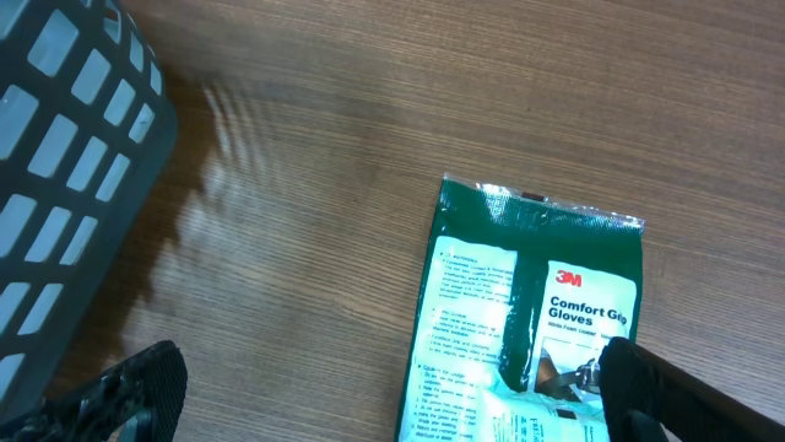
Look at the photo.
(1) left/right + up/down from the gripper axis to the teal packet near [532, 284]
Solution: right 8.7 centimeters, then down 7.0 centimeters
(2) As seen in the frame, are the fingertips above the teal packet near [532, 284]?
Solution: no
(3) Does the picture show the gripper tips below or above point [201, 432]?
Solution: above
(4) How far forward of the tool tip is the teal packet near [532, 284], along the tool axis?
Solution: 13.3 centimeters
